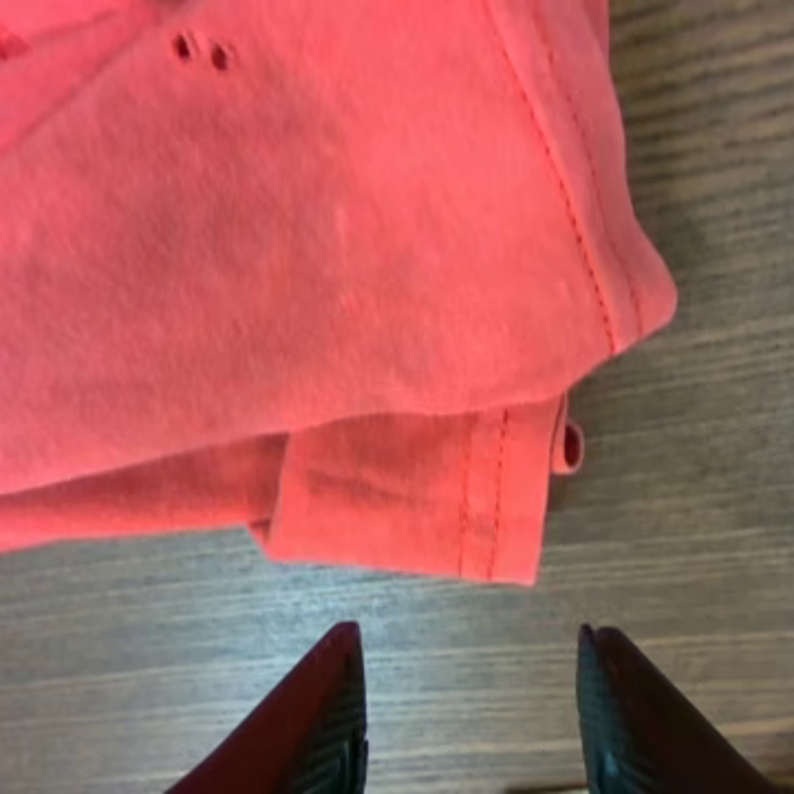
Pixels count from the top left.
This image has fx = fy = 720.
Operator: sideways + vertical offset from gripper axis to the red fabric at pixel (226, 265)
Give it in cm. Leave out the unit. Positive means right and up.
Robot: -4.5, +4.0
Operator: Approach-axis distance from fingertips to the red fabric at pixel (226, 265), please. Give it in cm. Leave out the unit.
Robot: 4.8
